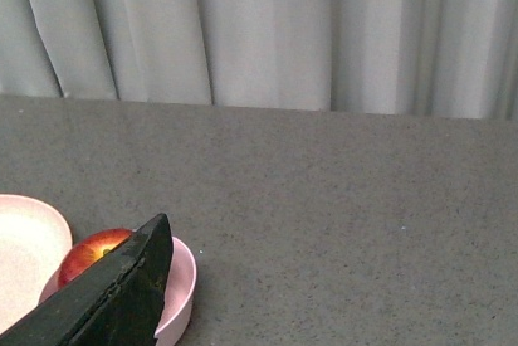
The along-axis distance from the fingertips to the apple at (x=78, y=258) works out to 0.202 meters.
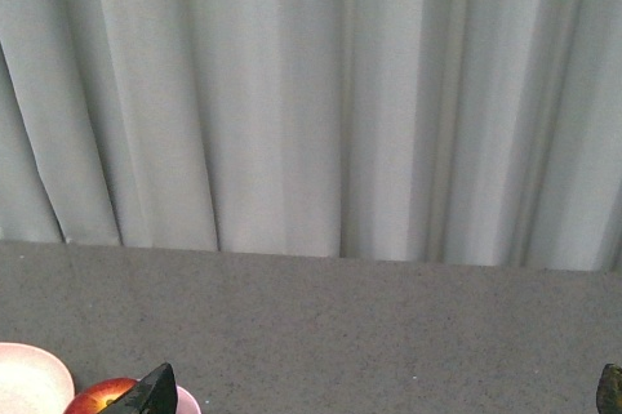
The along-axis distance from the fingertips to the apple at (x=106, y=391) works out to 0.216 meters.
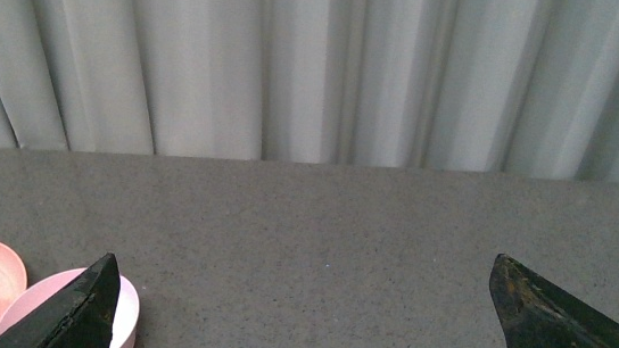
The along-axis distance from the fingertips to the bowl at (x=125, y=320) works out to 0.215 meters.
